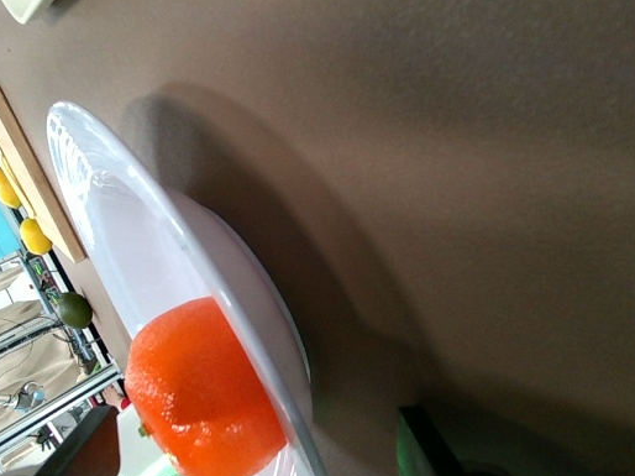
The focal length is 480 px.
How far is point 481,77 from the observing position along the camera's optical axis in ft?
0.262

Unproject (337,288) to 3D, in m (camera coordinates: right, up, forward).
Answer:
(0.006, -0.016, 0.148)

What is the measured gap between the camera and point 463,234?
0.098 m

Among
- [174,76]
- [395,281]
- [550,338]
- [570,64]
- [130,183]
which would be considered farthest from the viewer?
[174,76]

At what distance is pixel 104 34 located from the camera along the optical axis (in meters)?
0.203

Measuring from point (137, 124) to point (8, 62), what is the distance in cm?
31.3

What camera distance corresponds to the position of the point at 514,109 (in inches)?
3.06

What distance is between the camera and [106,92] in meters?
0.238

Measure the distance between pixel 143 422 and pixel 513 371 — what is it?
0.140 metres

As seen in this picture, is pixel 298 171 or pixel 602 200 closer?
pixel 602 200

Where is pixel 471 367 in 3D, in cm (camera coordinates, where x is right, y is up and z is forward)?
(3.6, -3.1, 11.5)

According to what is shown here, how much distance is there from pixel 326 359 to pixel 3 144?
2.303 feet

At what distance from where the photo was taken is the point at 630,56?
6.3cm

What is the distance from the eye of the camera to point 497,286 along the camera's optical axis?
0.098 metres

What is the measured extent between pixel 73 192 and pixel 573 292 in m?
0.226

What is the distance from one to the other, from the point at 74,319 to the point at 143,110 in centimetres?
96.0

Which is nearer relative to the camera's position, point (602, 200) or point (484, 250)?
point (602, 200)

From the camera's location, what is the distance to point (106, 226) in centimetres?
24.4

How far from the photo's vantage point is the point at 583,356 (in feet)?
0.293

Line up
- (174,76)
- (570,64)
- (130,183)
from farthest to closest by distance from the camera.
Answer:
(174,76) → (130,183) → (570,64)

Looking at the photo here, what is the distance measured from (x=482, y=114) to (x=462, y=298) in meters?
0.042

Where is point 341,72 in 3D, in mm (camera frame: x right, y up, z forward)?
(5, 36, 104)

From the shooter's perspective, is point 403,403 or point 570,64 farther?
point 403,403
